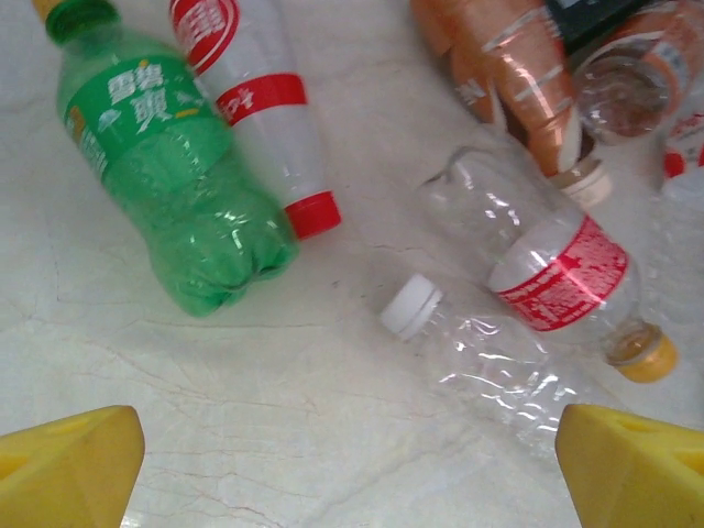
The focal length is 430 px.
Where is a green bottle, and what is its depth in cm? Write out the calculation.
Position in the image: (165, 187)
Edge pixels: (98, 176), (208, 100)
Size in pixels = sqrt((208 - 98)**2 + (176 - 100)**2) = 134 px
Physical size ~ 5.4 cm
Depth = focal length * physical size / size in pixels = 430 * 5.4 / 134 = 17.3 cm
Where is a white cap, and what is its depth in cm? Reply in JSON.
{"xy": [413, 307], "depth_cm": 20.7}
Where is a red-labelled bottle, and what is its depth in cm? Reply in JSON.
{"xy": [556, 264], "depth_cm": 19.9}
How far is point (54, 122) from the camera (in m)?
0.214
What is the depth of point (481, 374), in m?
0.198
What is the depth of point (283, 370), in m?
0.219
